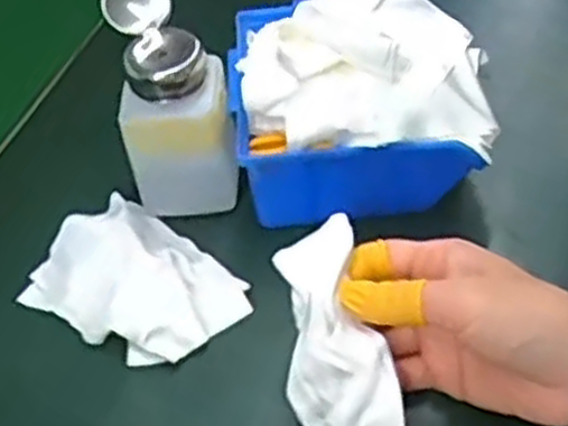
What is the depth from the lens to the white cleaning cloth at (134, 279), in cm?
44.7
